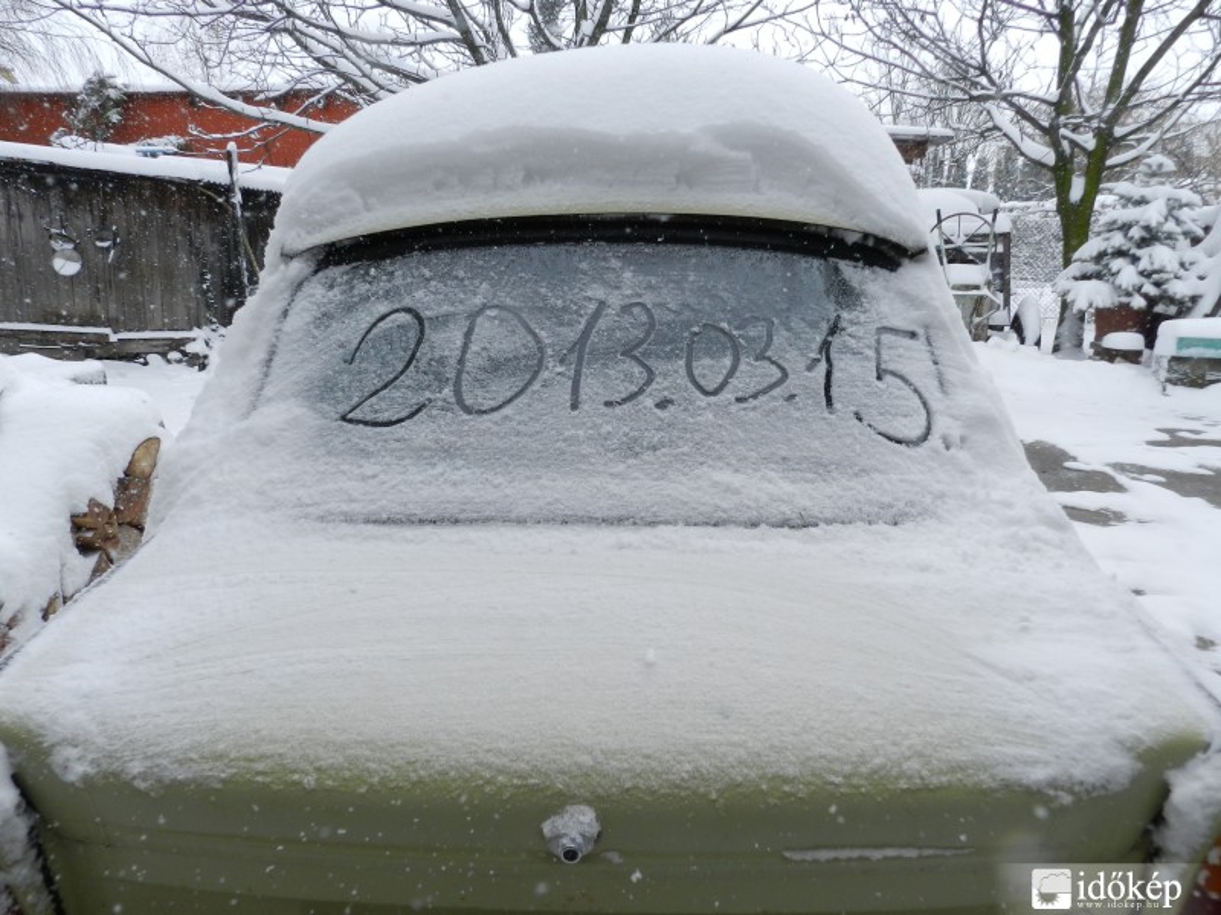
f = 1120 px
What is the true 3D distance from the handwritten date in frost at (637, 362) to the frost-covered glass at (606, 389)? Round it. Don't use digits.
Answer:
seven centimetres
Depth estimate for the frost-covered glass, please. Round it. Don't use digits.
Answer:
one hundred eighty-two centimetres
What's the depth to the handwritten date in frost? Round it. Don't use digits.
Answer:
one hundred eighty-five centimetres
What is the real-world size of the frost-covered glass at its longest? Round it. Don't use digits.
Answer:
one hundred eleven centimetres
